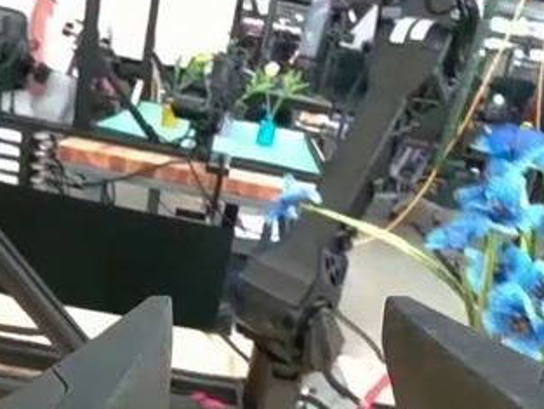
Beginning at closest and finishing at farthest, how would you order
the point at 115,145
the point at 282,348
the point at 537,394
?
the point at 537,394 < the point at 282,348 < the point at 115,145

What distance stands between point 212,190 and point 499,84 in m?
3.428

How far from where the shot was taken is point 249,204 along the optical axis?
4.851 ft

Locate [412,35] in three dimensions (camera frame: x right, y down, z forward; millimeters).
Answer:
(123, -148, 510)

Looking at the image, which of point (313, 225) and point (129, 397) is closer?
point (129, 397)

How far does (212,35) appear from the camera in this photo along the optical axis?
7.841 feet

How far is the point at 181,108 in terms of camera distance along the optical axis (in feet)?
5.174

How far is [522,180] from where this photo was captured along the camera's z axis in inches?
11.51

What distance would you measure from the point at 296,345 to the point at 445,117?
24.1 centimetres

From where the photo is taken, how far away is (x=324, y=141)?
2.235 metres

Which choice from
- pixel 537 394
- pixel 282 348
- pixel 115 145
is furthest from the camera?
pixel 115 145

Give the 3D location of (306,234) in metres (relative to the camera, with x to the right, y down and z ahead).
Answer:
(0.029, 0.025, 0.480)

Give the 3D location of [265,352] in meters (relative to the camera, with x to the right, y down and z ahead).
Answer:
(-0.007, 0.128, 0.487)

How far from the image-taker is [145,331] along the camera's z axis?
8.6cm

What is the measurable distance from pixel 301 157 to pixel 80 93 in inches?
27.79

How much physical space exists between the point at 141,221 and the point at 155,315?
4.396 ft

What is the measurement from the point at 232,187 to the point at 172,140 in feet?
0.855

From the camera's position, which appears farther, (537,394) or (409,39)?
(409,39)

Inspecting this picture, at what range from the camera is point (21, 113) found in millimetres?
1560

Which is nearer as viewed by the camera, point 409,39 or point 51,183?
point 409,39

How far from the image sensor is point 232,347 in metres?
0.631

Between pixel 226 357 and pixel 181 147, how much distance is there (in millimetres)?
1044

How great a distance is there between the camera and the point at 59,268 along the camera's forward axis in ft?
4.684
